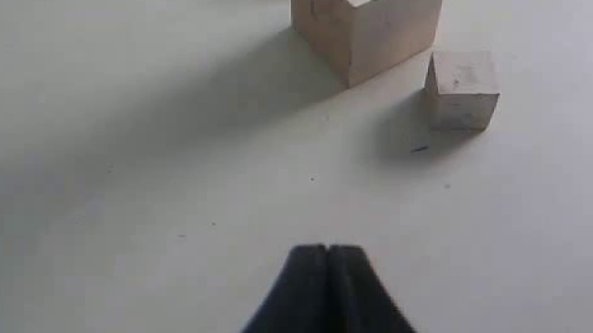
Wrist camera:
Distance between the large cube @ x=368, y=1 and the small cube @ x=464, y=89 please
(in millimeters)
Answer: The distance is about 84 mm.
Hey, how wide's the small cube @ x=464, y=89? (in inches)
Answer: It's about 2.0 in across.
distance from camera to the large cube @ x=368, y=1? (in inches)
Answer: About 15.6 in from the camera.
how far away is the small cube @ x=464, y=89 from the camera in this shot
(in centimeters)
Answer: It's roughly 40.6 cm from the lens.
